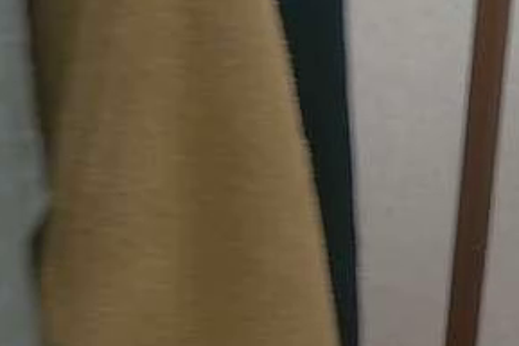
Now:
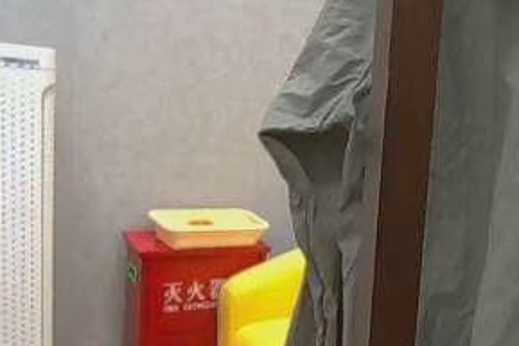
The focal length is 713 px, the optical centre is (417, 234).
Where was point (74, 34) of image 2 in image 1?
out of view
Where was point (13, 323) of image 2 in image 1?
out of view
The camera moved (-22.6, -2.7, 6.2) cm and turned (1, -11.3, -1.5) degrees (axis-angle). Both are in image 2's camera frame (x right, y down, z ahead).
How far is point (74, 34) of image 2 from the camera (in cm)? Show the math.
Match in image 1: out of view, so can't triangulate
Depth by eye ~ 172.7 cm
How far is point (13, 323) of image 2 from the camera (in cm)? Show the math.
Match in image 1: out of view, so can't triangulate
Depth by eye ~ 142.0 cm
